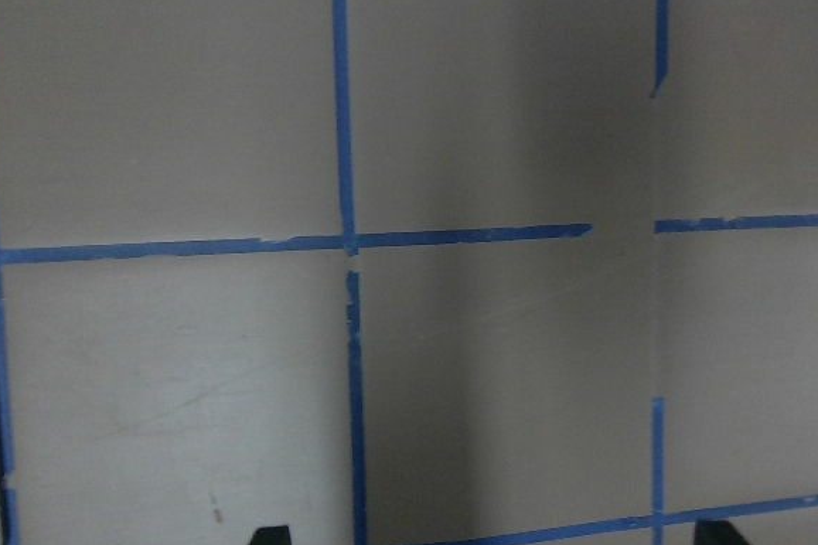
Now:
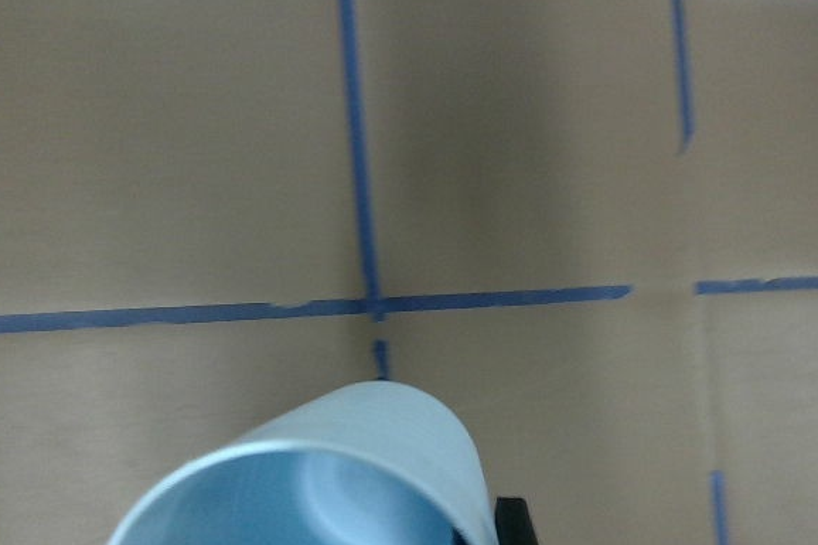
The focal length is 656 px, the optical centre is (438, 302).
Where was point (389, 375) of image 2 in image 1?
[360, 303]
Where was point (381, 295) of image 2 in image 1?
[356, 232]
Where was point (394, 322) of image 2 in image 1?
[366, 256]
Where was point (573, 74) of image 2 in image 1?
[536, 26]
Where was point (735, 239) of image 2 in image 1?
[694, 181]
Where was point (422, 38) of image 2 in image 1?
out of view
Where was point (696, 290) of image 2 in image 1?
[656, 229]
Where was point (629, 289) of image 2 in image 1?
[590, 227]
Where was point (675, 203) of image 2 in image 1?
[635, 147]
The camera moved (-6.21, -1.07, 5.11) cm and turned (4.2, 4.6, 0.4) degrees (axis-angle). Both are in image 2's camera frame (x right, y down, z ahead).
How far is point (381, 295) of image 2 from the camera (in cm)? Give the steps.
Match in image 1: (356, 232)
Lens distortion: small
With the camera's turn undone = (356, 232) rotated by (-4.2, -4.6, -0.4) degrees = (302, 281)
Disparity in x = 302 - 381 = -79 px
Pixels from centre = 302 - 438 = -136 px
Depth = (focal length × move right - pixels from centre × move ahead) / disparity = (656 × (-6.21) - (-136) × 5.11) / (-79) = (-4073.76 - (-694.96)) / (-79) = -3378.8 / (-79) = 42.8 cm
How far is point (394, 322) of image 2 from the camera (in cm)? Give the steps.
Match in image 1: (366, 256)
Lens distortion: small
With the camera's turn undone = (366, 256) rotated by (-4.2, -4.6, -0.4) degrees = (312, 305)
Disparity in x = 312 - 394 = -82 px
Pixels from centre = 312 - 438 = -126 px
Depth = (focal length × move right - pixels from centre × move ahead) / disparity = (656 × (-6.21) - (-126) × 5.11) / (-82) = (-4073.76 - (-643.86)) / (-82) = -3429.9 / (-82) = 41.8 cm
